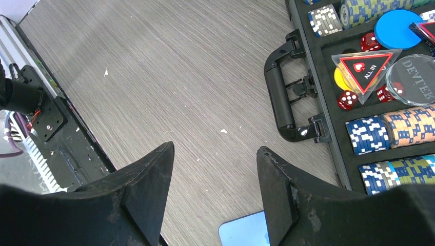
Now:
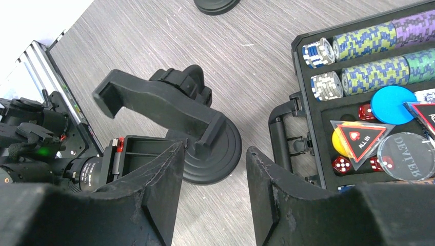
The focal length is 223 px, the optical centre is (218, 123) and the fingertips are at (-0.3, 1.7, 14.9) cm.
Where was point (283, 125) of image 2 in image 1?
[280, 71]
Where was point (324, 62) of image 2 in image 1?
out of view
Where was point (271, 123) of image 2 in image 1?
[267, 71]
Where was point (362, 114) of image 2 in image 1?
[366, 44]
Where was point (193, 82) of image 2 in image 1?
out of view
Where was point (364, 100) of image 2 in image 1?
[366, 30]
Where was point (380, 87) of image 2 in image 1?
[383, 13]
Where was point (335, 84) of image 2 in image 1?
[335, 15]
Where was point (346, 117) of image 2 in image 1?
[348, 51]
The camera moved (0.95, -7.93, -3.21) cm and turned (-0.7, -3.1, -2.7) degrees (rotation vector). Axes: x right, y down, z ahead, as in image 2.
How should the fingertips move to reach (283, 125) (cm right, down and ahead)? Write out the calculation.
In image 1: (280, 71)
Lens distortion: small
Corrected for the turn = (280, 71) rotated by (0.7, 3.1, 2.7) degrees = (296, 71)
Disparity in y = 71 - 125 = -54 px
Pixels from centre = 71 - 123 = -52 px
Depth = (focal length * move down - pixels from centre * move ahead) / disparity = (223 * (-7.93) - (-52) * (-3.21)) / (-54) = (-1768.39 - 166.92) / (-54) = -1935.31 / (-54) = 35.8 cm
Right of the camera = (x - centre x) * depth / focal length = (283 - 218) * 35.8 / 223 = 10.4 cm
Down from the camera = (y - centre y) * depth / focal length = (125 - 123) * 35.8 / 223 = 0.3 cm
Offset = (right, down, depth) - fingertips = (10.4, 0.3, 35.8) - (-0.3, 1.7, 14.9) = (10.7, -1.4, 20.9) cm
If I closed now, would that point be between the fingertips? no
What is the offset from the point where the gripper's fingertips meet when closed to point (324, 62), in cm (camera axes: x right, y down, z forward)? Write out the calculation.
In image 1: out of view, so can't triangulate
Depth: about 31.6 cm
Right of the camera = (x - centre x) * depth / focal length = (324 - 218) * 31.6 / 223 = 15.0 cm
Down from the camera = (y - centre y) * depth / focal length = (62 - 123) * 31.6 / 223 = -8.6 cm
Offset = (right, down, depth) - fingertips = (15.0, -8.6, 31.6) - (-0.3, 1.7, 14.9) = (15.3, -10.3, 16.7) cm
If I closed now, would that point be between the fingertips? no
